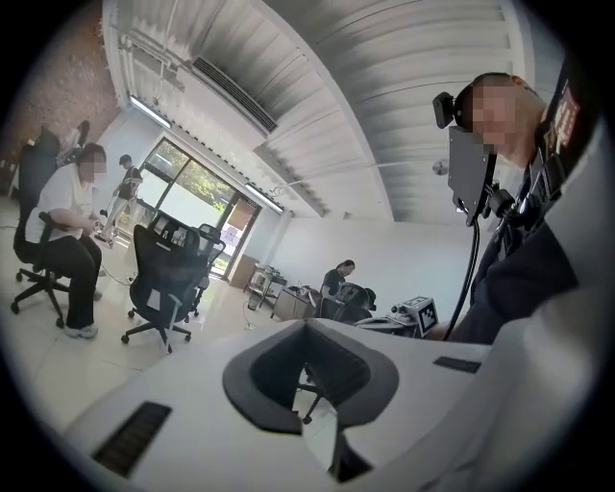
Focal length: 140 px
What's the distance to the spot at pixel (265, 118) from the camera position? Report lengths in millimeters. approximately 1799 millimeters
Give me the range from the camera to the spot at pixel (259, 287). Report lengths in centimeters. approximately 470.7 centimeters
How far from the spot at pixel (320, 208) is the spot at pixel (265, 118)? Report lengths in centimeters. approximately 315.8 centimeters
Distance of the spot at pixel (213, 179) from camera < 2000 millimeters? no
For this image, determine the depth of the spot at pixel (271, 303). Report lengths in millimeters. approximately 4478 millimeters
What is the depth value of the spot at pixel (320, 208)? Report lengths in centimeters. approximately 467.3 centimeters
